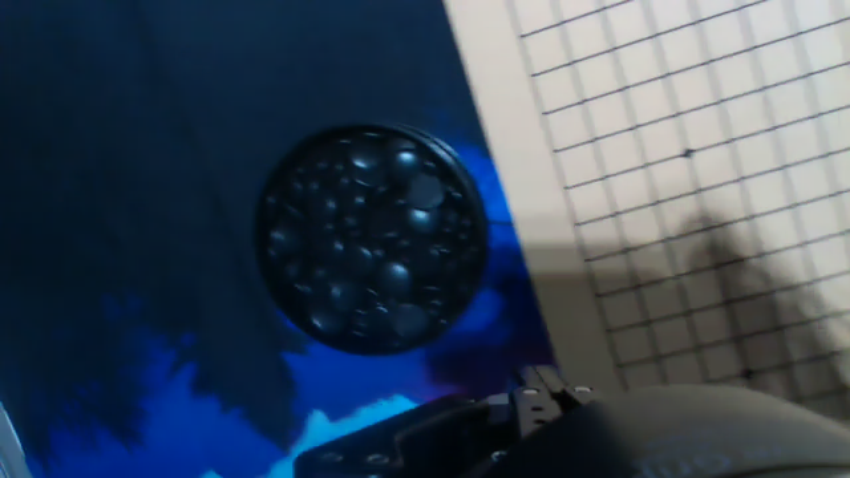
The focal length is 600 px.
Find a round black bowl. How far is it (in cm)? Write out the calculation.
Location: (373, 219)
Edge pixels: (256, 240), (486, 240)
Apparent size = 486 − 256 = 230 px
Physical size ≈ 12.9 cm
Depth = focal length × physical size / apparent size = 600 × 12.9 / 230 = 33.7 cm
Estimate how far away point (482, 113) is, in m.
0.356
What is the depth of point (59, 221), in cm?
40.2
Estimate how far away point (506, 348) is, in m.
0.378
